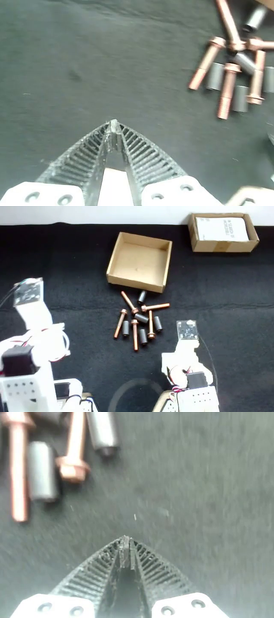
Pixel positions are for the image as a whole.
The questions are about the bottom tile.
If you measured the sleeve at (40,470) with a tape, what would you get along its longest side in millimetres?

I'd say 41 millimetres.

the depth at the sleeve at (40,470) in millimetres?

It's 132 millimetres away.

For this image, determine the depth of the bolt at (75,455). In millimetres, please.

Maybe 134 millimetres.

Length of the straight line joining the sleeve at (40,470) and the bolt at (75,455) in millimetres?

About 25 millimetres apart.

